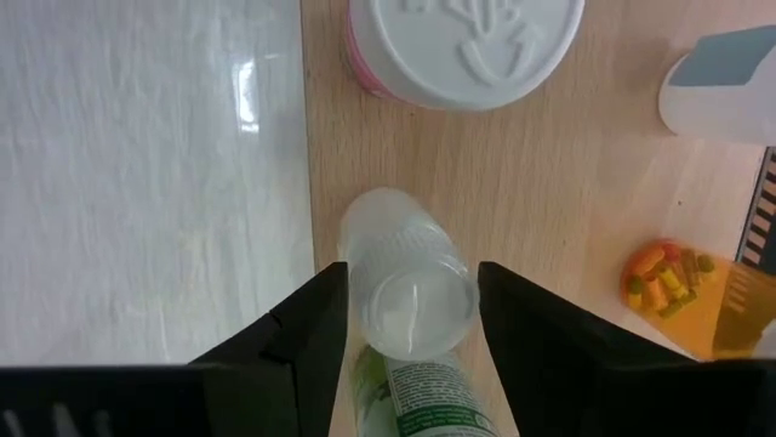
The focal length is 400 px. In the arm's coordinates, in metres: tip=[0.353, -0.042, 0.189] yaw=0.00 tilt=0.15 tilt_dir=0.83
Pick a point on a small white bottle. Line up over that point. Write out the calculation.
Small white bottle: pixel (414, 287)
Where the gripper would land: (423, 284)
Offset right in the picture ≈ -0.005 m
Offset up in the picture ≈ 0.004 m
Picture right, in the arm's axes = (cos(yaw), sin(yaw)) = (cos(0.00), sin(0.00)) = (1.000, 0.000)
Picture up, in the arm's axes = (-sin(yaw), cos(yaw)) = (0.000, 1.000)
Move = offset right × picture right + offset up × picture up = -0.005 × (1.000, 0.000) + 0.004 × (0.000, 1.000) = (-0.005, 0.004) m
Target = tip + move = (0.353, -0.042) + (-0.005, 0.004) = (0.348, -0.038) m
Distance to move = √((-0.005)² + 0.004²) = 0.006 m
Lined up before moving (within 0.02 m)? 0.006 < 0.02, so yes
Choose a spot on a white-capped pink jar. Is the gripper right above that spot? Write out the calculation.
White-capped pink jar: pixel (458, 55)
Where the gripper would land: (423, 284)
Offset right in the picture ≈ -0.002 m
Offset up in the picture ≈ 0.054 m
Picture right, in the arm's axes = (cos(yaw), sin(yaw)) = (cos(0.00), sin(0.00)) = (1.000, 0.000)
Picture up, in the arm's axes = (-sin(yaw), cos(yaw)) = (0.000, 1.000)
Move = offset right × picture right + offset up × picture up = -0.002 × (1.000, 0.000) + 0.054 × (0.000, 1.000) = (-0.002, 0.054) m
Target = tip + move = (0.353, -0.042) + (-0.002, 0.054) = (0.351, 0.012) m
Distance to move = √((-0.002)² + 0.054²) = 0.054 m
Lined up (within 0.02 m)? 0.054 ≥ 0.02, so no
